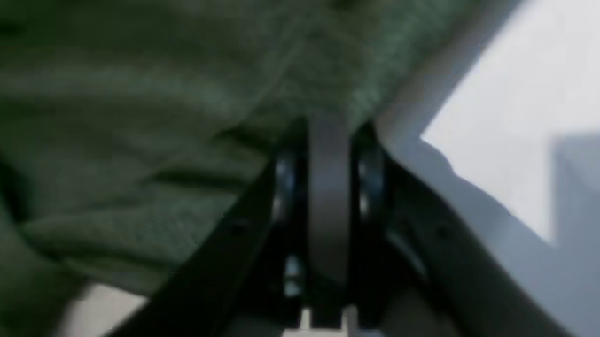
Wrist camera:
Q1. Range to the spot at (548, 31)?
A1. About 95 mm from the camera.

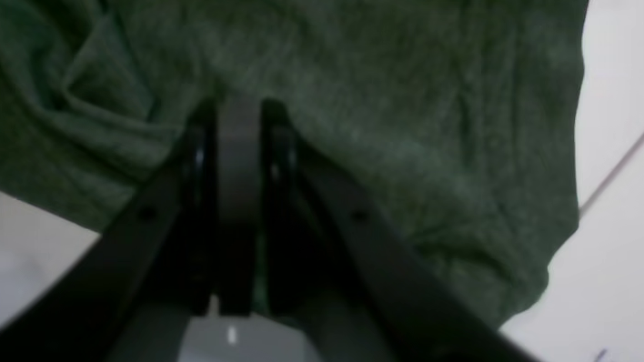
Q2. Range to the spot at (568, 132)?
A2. About 152 mm from the camera.

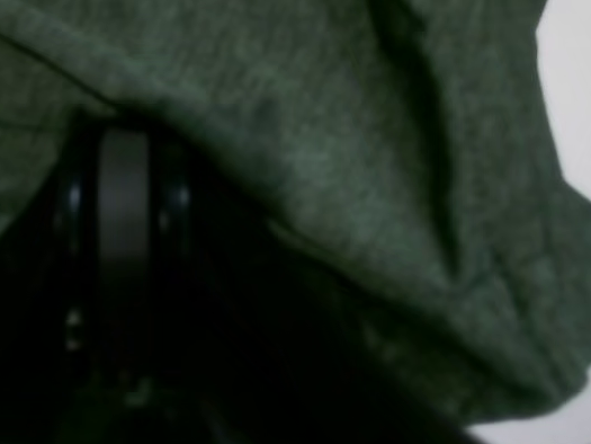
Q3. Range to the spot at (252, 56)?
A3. About 103 mm from the camera.

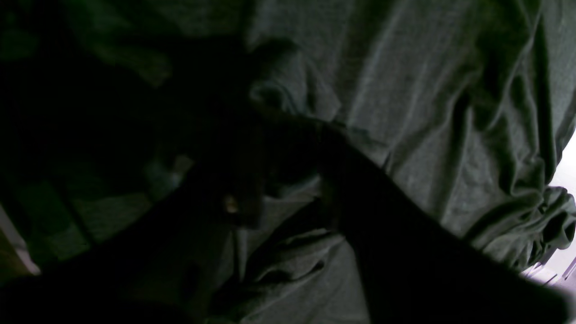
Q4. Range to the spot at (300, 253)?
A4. About 162 mm from the camera.

